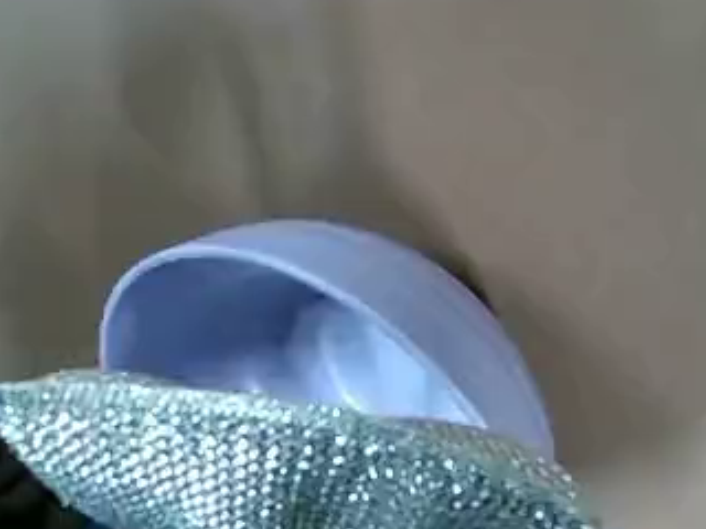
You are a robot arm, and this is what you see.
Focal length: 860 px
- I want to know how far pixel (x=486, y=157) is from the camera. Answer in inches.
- 8.8 in
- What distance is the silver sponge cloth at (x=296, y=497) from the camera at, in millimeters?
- 123 mm
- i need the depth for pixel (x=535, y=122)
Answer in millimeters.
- 213 mm
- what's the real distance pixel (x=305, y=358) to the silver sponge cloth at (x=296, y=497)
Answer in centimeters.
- 15.1 cm
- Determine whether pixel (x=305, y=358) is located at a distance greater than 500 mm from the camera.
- nope
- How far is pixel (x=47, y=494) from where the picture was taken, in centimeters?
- 25.6 cm
